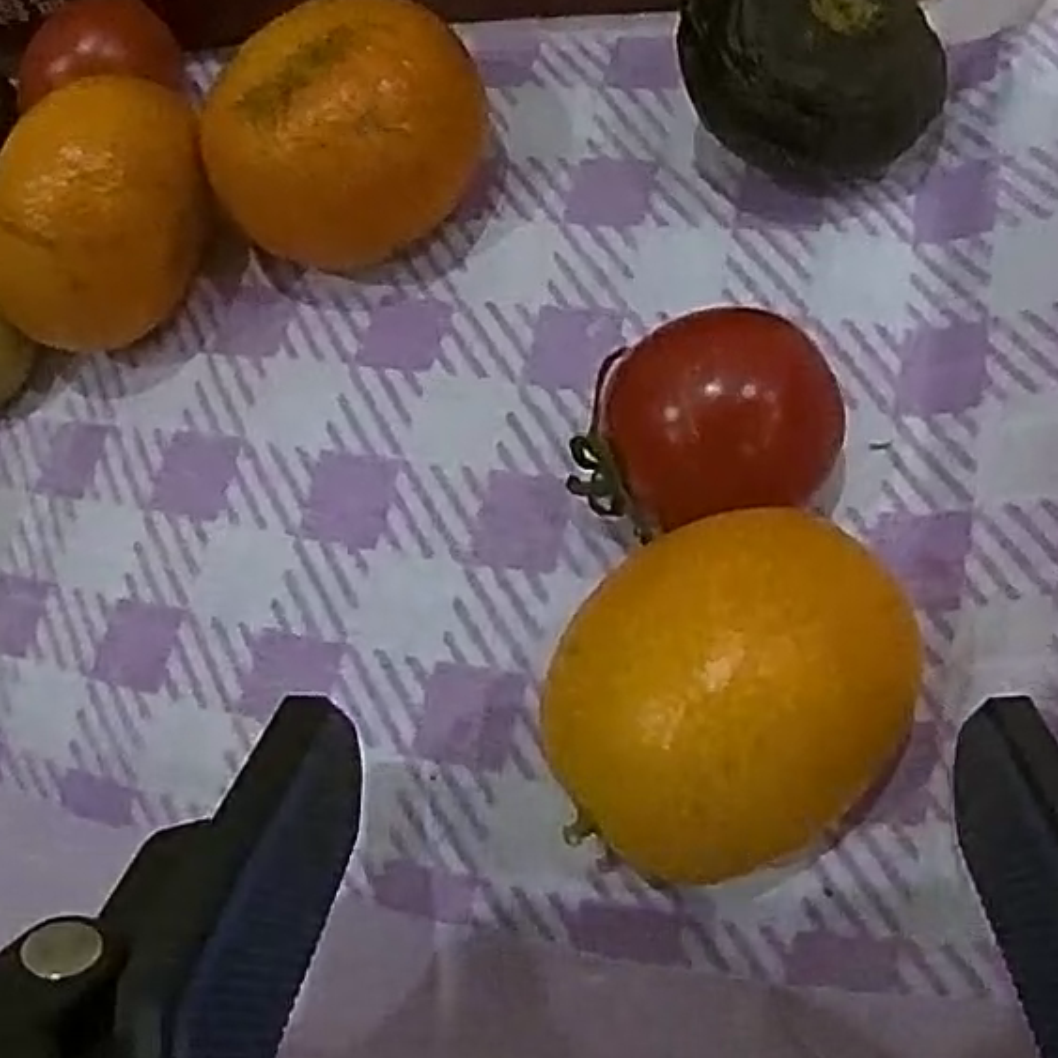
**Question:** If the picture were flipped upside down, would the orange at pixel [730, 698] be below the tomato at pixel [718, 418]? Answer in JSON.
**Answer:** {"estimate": "no"}

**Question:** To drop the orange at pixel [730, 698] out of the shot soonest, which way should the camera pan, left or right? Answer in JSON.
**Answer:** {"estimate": "left"}

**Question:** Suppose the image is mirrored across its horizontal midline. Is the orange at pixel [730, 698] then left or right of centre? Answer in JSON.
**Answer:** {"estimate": "right"}

